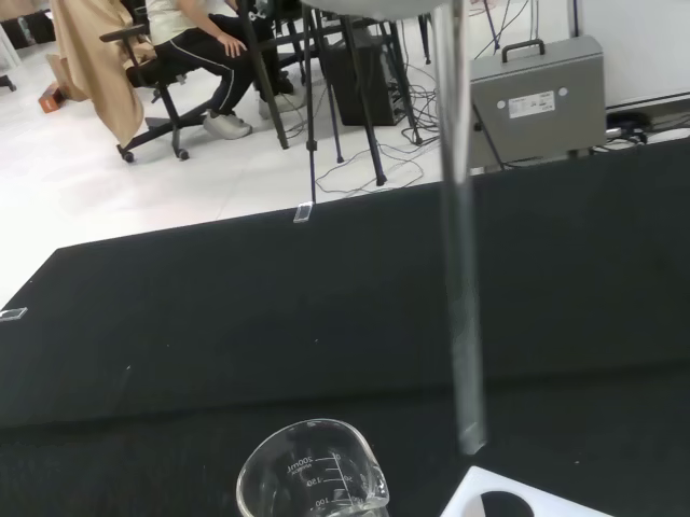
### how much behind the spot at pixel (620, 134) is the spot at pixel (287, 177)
0.42 metres

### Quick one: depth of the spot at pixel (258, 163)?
3.06 metres

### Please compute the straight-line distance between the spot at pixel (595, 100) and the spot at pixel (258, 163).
1.53 metres

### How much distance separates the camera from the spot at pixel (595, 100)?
2.13 metres

